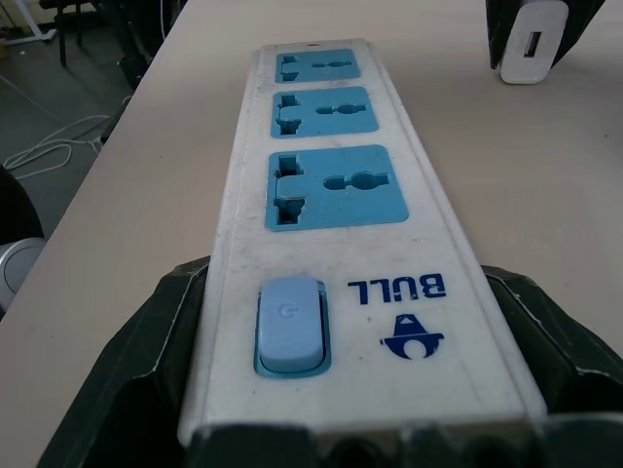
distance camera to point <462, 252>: 3.0 in
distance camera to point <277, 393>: 2.4 in
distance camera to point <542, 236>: 5.5 in
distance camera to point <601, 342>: 2.5 in
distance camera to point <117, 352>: 2.4 in
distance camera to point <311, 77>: 5.6 in
